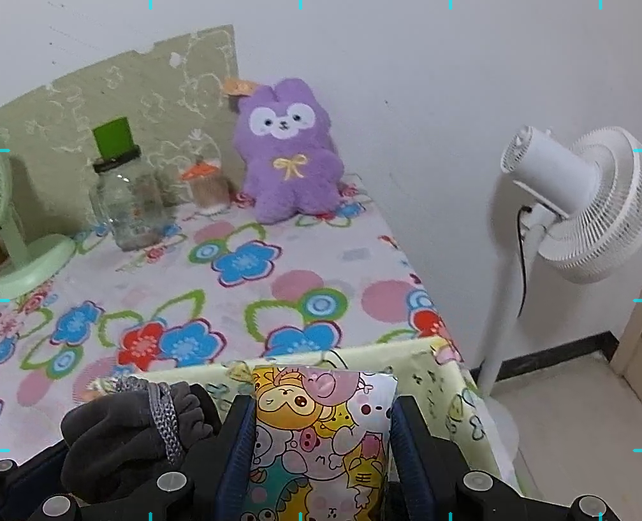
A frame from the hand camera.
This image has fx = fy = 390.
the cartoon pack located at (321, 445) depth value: 4 in
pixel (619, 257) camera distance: 18 in
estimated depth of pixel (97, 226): 25 in
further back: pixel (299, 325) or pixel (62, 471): pixel (299, 325)
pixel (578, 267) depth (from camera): 21 in
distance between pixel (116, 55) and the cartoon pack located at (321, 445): 25 in
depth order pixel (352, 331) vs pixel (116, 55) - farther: pixel (116, 55)
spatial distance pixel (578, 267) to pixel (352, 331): 17 in
